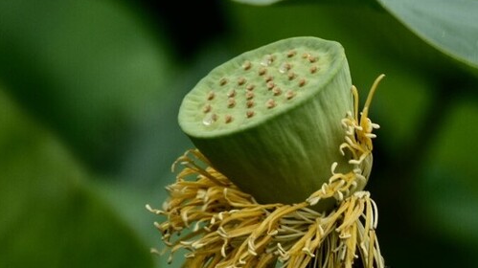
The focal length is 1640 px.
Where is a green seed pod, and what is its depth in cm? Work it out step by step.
Position in the image: (272, 117)
Endpoints: (213, 163), (348, 64)
Apparent span = √((348 − 213)² + (163 − 64)²) = 167 px
Actual span ≈ 4.7 cm
Depth = focal length × actual span / apparent span = 1640 × 4.7 / 167 = 46.2 cm
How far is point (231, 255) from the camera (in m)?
0.470
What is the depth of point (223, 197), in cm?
47.3
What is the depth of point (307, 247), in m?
0.454
